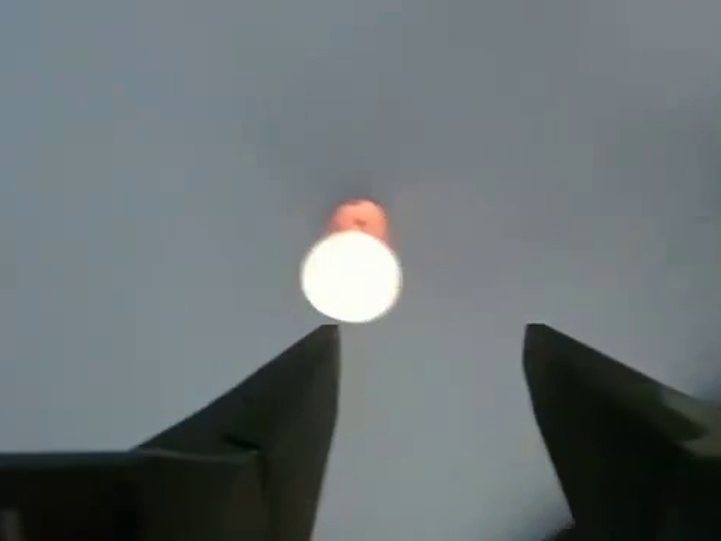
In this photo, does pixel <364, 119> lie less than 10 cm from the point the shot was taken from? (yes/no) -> no
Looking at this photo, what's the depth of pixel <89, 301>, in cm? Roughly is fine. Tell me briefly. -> Pixel <89, 301> has a depth from the camera of 22 cm.
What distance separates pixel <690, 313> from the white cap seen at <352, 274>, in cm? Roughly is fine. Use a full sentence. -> Between pixel <690, 313> and the white cap seen at <352, 274>, the distance is 16 cm.
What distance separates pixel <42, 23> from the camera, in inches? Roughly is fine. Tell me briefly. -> The distance from the camera to pixel <42, 23> is 7 in.
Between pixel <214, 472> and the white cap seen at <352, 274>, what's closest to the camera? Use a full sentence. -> Pixel <214, 472> and the white cap seen at <352, 274> differ in depth, and the closer of them is pixel <214, 472>.
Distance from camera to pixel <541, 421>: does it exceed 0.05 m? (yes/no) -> yes
